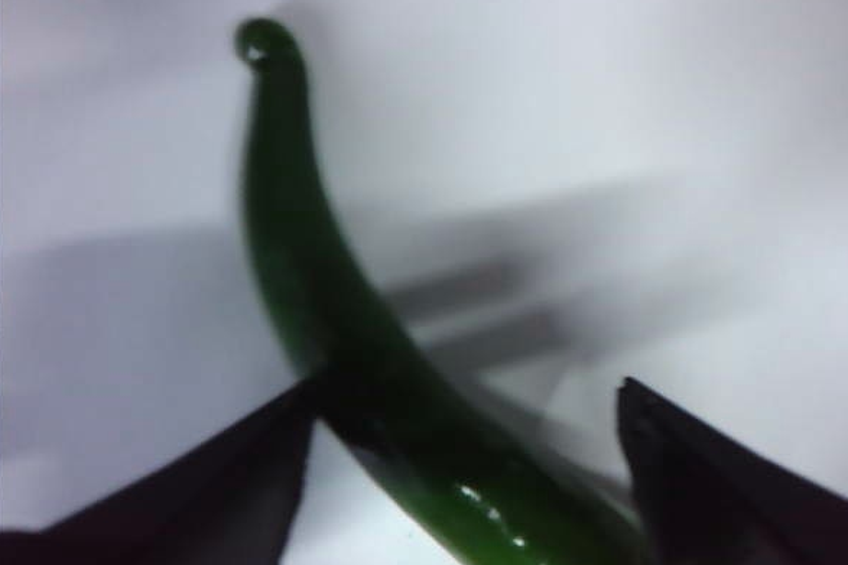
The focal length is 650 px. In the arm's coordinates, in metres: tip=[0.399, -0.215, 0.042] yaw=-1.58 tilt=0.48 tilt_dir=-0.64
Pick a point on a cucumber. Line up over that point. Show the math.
Cucumber: at (382, 370)
Where the gripper would land: (465, 402)
Error right in the picture ≈ -0.019 m
Error up in the picture ≈ 0.009 m
Picture right, in the arm's axes = (cos(yaw), sin(yaw)) = (cos(-1.58), sin(-1.58)) = (-0.009, -1.000)
Picture up, in the arm's axes = (-sin(yaw), cos(yaw)) = (1.000, -0.009)
Move = error right · picture right + error up · picture up = -0.019 · (-0.009, -1.000) + 0.009 · (1.000, -0.009) = (0.009, 0.019) m
Goal = tip + move = (0.399, -0.215) + (0.009, 0.019) = (0.408, -0.196) m
Length of the move = √(0.009² + 0.019²) = 0.021 m
Already lined up (within 0.02 m)? 0.021 ≥ 0.02, so no
